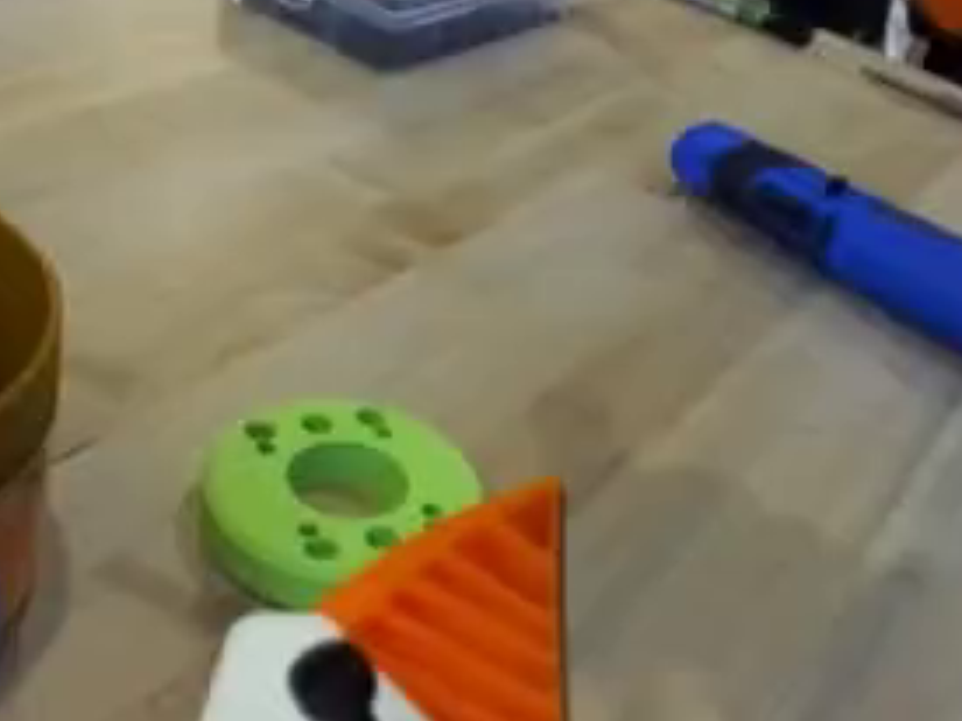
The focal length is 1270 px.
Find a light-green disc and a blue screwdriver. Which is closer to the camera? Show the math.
Light-green disc: at (330, 481), depth ≈ 42.1 cm
Blue screwdriver: at (935, 281), depth ≈ 58.5 cm
Comparison: 42.1 < 58.5
Closer to the camera: light-green disc
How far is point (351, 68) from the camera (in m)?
0.703
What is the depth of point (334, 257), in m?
0.545
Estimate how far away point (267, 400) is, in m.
0.456
